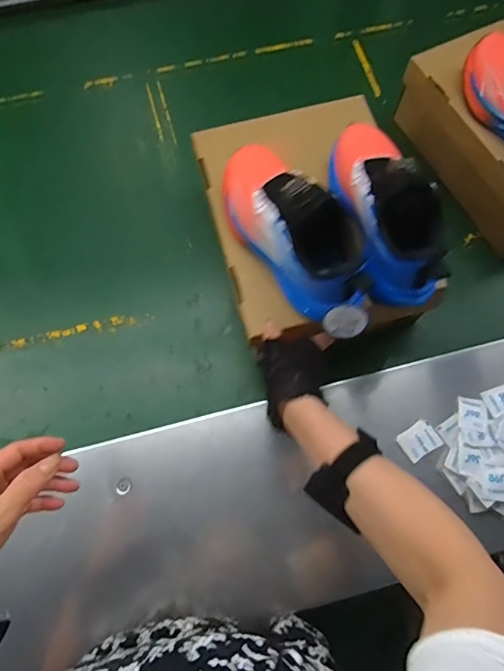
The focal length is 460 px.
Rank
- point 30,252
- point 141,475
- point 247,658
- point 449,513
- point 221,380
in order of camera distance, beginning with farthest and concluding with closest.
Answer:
1. point 30,252
2. point 221,380
3. point 141,475
4. point 449,513
5. point 247,658

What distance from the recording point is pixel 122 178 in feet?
2.600

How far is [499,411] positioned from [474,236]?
278 mm

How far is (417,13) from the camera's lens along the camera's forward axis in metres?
0.873

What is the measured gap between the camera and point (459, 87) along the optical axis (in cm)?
62.9

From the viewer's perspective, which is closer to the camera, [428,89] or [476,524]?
[476,524]

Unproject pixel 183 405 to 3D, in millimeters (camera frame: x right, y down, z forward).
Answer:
(-92, 93, 618)

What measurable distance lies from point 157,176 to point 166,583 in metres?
0.614

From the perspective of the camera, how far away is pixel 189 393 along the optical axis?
2.043 ft

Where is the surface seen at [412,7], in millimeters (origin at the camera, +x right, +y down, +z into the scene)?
(303, -622, 874)

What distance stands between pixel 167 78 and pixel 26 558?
2.469ft

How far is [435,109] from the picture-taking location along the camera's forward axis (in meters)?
0.666

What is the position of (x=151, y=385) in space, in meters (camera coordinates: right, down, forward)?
(-0.136, 0.068, 0.628)

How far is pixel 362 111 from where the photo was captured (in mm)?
610

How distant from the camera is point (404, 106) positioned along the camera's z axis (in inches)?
28.93

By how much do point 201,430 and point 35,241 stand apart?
1.430 feet

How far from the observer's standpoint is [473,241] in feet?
2.274

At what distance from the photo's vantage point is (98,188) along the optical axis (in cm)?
78.6

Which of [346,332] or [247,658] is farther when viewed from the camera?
[346,332]

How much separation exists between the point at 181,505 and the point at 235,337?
0.753 feet

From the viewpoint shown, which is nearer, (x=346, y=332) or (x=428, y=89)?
(x=346, y=332)

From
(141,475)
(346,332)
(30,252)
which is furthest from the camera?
(30,252)

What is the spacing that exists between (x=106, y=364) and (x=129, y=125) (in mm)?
437
